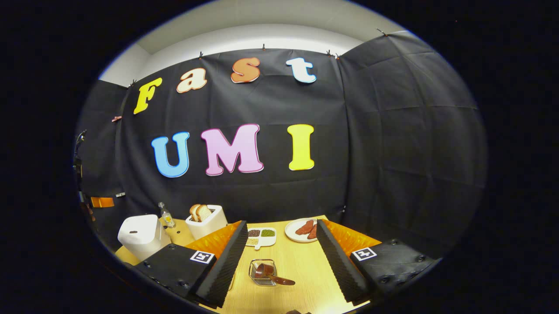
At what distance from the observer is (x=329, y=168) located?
877mm

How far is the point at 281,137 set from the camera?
817mm

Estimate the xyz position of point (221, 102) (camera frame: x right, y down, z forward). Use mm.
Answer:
(-361, -403, 733)

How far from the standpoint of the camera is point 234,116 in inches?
29.87

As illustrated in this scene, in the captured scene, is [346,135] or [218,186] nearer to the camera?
[218,186]

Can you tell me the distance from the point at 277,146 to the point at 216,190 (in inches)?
18.82

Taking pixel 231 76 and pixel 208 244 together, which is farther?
pixel 231 76

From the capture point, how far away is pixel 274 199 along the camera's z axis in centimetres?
82.3

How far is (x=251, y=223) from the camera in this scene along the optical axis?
27.13 inches

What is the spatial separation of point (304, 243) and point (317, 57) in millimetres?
1474

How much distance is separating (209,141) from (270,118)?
0.394m

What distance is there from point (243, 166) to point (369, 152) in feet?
2.540

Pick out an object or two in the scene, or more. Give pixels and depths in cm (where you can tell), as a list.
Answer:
- toaster [207, 223]: 48.6 cm
- wire chopstick holder [263, 273]
- wooden table [301, 262]: 37.6 cm
- cooker [142, 235]
- small bottle [165, 214]

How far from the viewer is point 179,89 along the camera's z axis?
0.650m

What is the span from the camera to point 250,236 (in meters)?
0.571

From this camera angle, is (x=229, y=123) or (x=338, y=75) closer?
(x=229, y=123)

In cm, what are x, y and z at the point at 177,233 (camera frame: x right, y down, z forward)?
(-60.1, 48.4, 53.7)

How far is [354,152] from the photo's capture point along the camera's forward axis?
2.782 feet
